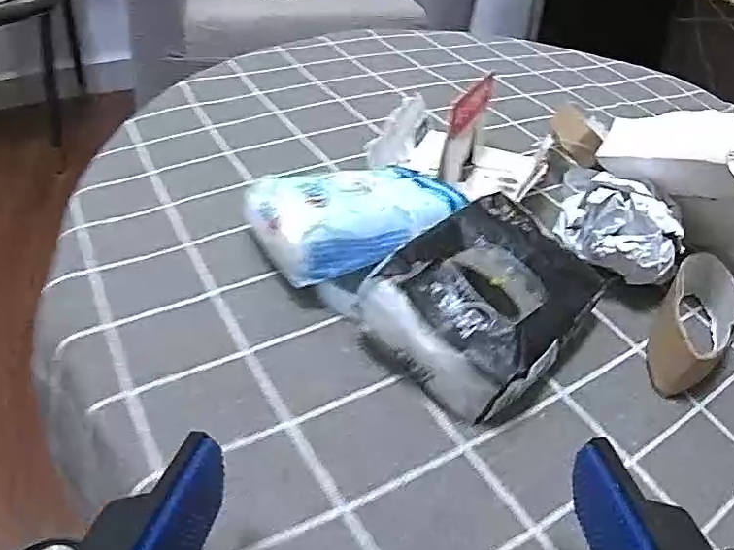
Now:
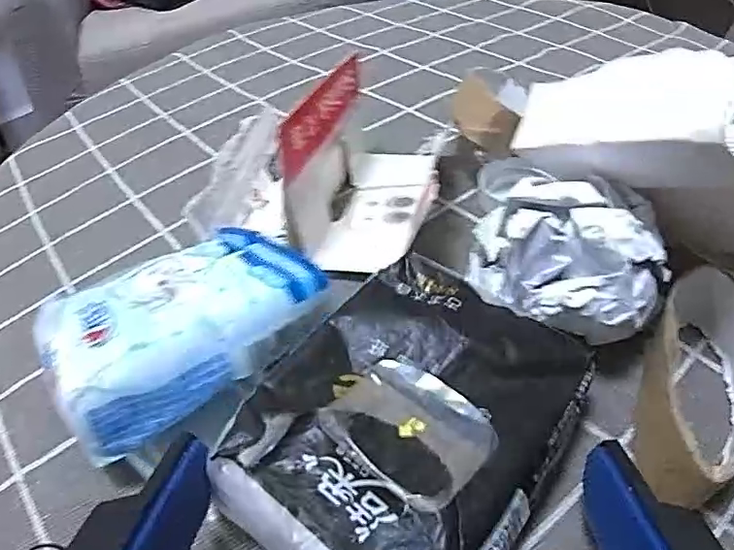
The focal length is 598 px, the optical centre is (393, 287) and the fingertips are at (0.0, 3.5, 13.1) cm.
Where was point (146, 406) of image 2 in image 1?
[348, 249]
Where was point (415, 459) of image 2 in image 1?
[499, 297]
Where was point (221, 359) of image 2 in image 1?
[405, 232]
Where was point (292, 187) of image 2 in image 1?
[449, 145]
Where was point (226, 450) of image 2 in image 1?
[385, 272]
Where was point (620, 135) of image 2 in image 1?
[667, 155]
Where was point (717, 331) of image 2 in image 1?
[711, 299]
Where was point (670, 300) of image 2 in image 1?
[681, 268]
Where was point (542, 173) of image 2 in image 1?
[611, 174]
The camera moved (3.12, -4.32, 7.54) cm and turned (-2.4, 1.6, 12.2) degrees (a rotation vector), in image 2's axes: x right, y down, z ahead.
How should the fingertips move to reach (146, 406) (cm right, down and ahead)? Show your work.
Match in image 1: (348, 249)
Lens distortion: too large to triangulate
Depth ≈ 12.3 cm
Right of the camera ≈ -5.5 cm
Down from the camera ≈ 2.7 cm
From the fingertips = (right, down, depth) − fingertips = (-5.5, 2.7, 12.3) − (0.0, 3.5, 13.1) = (-5.5, -0.8, -0.8) cm
Between the fingers? no
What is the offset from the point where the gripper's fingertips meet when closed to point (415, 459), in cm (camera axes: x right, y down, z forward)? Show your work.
Match in image 1: (499, 297)
Lens distortion: small
Without the rotation = (499, 297) rotated by (2.4, -1.6, -12.2) degrees = (479, 251)
Shift in y = 251 − 459 = -208 px
Pixels from centre = 251 − 287 = -36 px
Depth = (focal length × move down − pixels from centre × move ahead) / shift = (598 × (-4.32) − (-36) × 7.54) / (-208) = (-2583.36 − (-271.44)) / (-208) = -2311.92 / (-208) = 11.1 cm
Right of the camera = (x − centre x) × depth / focal length = (415 − 393) × 11.1 / 598 = 0.4 cm
Down from the camera = (y − centre y) × depth / focal length = (459 − 287) × 11.1 / 598 = 3.2 cm
From the fingertips = (right, down, depth) − fingertips = (0.4, 3.2, 11.1) − (0.0, 3.5, 13.1) = (0.4, -0.3, -2.0) cm
Between the fingers? yes
